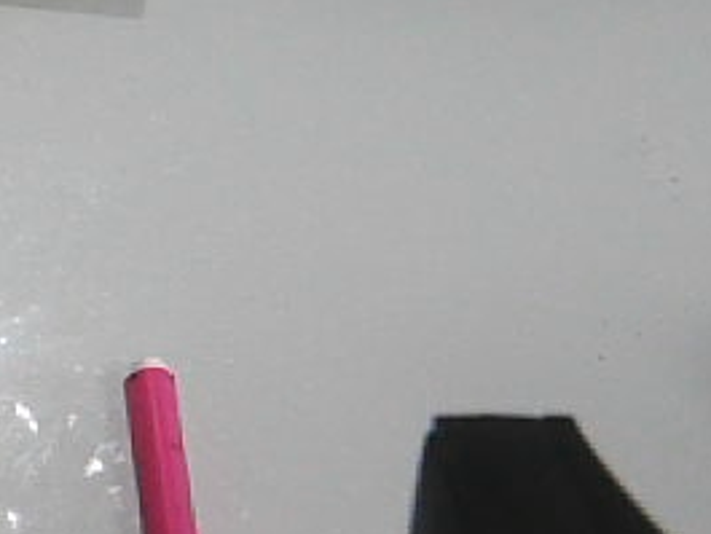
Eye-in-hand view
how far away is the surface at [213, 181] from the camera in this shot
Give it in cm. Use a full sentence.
Measured from the camera, the surface at [213, 181] is 45.7 centimeters away.

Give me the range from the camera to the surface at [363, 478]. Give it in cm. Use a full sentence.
From where the picture was taken, the surface at [363, 478] is about 40.6 centimeters away.

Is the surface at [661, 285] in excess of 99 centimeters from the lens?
No.

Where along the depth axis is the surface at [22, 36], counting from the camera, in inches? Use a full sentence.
Looking through the camera, the surface at [22, 36] is about 18.8 inches away.

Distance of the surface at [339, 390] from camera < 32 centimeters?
No.

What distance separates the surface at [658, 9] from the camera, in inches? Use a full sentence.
The range from the camera to the surface at [658, 9] is 21.3 inches.

